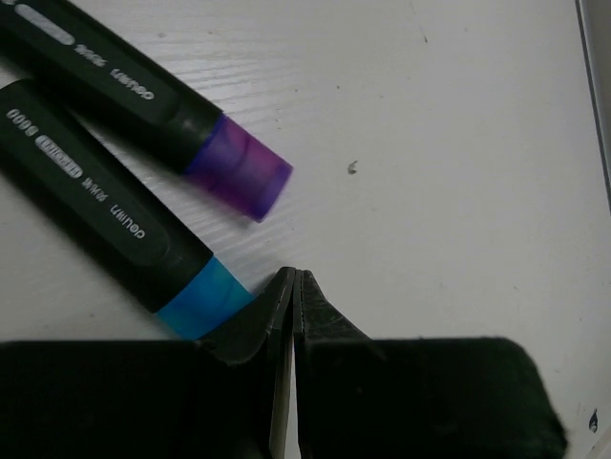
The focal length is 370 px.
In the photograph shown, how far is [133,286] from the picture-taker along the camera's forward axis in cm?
11.5

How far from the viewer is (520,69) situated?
0.794 ft

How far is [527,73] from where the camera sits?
9.67 inches

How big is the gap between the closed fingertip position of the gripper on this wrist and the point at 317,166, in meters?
0.048

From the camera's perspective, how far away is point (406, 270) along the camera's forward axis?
0.186 metres

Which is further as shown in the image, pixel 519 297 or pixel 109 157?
pixel 519 297

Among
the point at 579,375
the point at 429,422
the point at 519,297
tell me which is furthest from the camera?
the point at 579,375

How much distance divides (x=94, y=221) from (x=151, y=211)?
1.6cm

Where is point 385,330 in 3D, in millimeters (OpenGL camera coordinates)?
(37, -45, -178)

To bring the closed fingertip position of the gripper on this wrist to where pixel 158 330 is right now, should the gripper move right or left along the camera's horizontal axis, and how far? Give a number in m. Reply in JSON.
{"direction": "left", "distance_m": 0.045}

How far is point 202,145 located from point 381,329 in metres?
0.115

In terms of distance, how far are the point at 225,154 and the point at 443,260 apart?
131 mm

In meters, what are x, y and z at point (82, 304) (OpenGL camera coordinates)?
(-0.071, -0.022, -0.116)

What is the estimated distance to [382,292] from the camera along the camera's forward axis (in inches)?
6.99

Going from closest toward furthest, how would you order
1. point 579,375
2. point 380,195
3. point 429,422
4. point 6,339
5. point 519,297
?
point 429,422, point 6,339, point 380,195, point 519,297, point 579,375

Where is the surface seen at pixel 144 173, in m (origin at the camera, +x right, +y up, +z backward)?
(-0.055, 0.021, -0.126)

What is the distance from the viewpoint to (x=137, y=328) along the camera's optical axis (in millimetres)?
124

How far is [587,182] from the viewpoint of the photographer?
28.4 centimetres

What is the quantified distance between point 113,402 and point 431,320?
0.606ft

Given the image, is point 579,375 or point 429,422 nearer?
point 429,422

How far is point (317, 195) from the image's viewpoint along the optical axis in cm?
16.1

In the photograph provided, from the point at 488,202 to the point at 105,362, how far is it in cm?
22.7

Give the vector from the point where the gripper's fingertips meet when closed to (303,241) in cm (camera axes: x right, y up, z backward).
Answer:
(0.4, 1.3, -0.7)

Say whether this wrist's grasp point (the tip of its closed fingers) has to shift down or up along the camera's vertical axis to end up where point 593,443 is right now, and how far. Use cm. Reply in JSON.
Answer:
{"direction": "down", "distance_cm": 14.0}

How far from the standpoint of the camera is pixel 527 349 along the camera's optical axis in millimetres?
238

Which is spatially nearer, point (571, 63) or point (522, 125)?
point (522, 125)

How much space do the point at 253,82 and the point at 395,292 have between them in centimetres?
11.4
